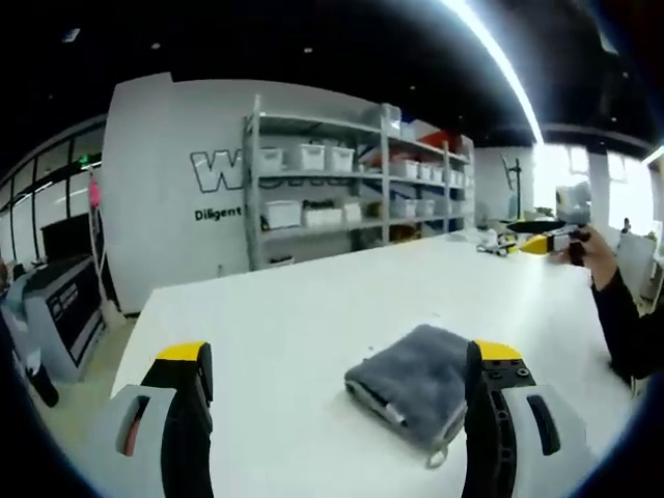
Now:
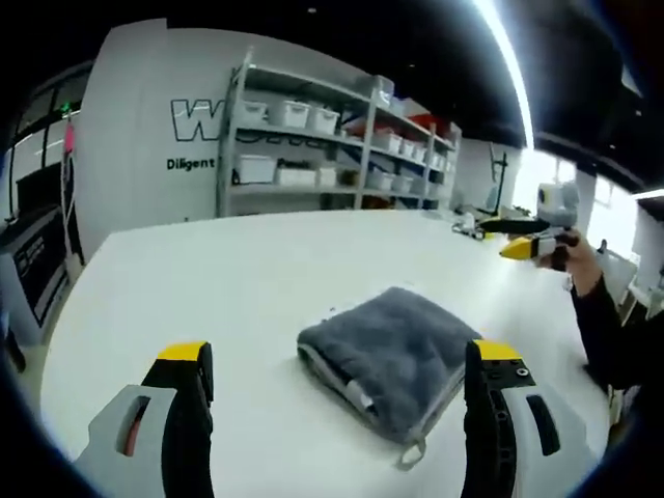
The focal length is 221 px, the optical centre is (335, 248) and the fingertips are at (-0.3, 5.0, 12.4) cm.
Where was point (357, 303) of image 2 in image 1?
[391, 342]
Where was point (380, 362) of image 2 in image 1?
[410, 387]
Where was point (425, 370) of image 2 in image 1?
[446, 390]
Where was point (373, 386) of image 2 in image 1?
[405, 406]
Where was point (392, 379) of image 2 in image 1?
[419, 399]
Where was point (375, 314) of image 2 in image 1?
[405, 351]
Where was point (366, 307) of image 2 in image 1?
[399, 345]
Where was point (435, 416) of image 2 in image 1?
[455, 426]
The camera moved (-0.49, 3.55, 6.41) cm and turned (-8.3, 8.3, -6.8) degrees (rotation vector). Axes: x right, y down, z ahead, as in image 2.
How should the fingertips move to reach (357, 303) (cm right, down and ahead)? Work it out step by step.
Same point in image 1: (391, 342)
Lens distortion: too large to triangulate
Depth by eye ≈ 36.6 cm
Right of the camera ≈ 3.7 cm
Down from the camera ≈ 9.4 cm
Offset = (right, down, depth) - fingertips = (3.7, 9.4, 36.6) - (-0.3, 5.0, 12.4) = (4.0, 4.4, 24.2) cm
Between the fingers? no
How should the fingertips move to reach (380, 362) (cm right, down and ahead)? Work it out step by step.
Same point in image 1: (410, 387)
Lens distortion: too large to triangulate
Depth by eye ≈ 18.6 cm
Right of the camera ≈ 4.2 cm
Down from the camera ≈ 10.8 cm
Offset = (right, down, depth) - fingertips = (4.2, 10.8, 18.6) - (-0.3, 5.0, 12.4) = (4.5, 5.8, 6.2) cm
Between the fingers? no
